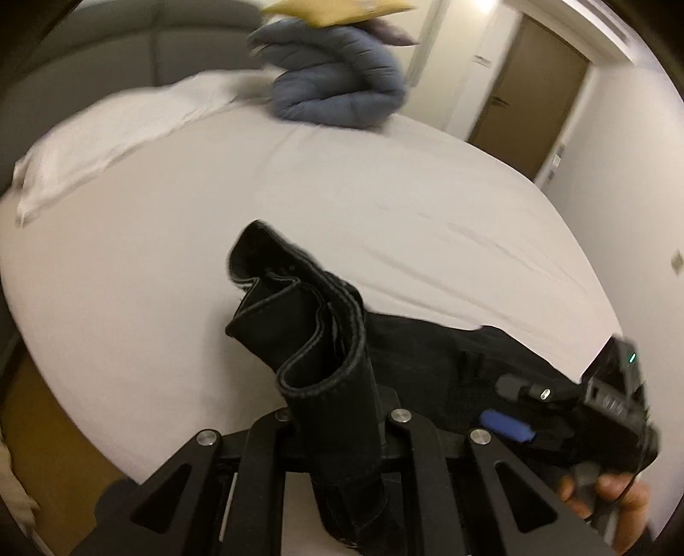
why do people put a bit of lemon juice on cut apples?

it slows down the browning so the slices stay fresh-looking longer.

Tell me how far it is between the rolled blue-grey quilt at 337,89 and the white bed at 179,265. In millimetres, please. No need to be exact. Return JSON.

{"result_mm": 760}

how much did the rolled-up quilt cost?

can't tell from a photo

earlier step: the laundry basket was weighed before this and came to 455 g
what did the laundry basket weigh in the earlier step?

it weighed 455 g.

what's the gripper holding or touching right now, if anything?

it's gripping a bunched-up piece of black fabric that looks like denim.

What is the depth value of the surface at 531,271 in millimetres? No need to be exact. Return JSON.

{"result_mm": 449}

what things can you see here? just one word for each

bed, quilt, door, wall, hand, clothing, gripper

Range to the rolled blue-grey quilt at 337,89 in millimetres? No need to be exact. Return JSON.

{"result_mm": 668}

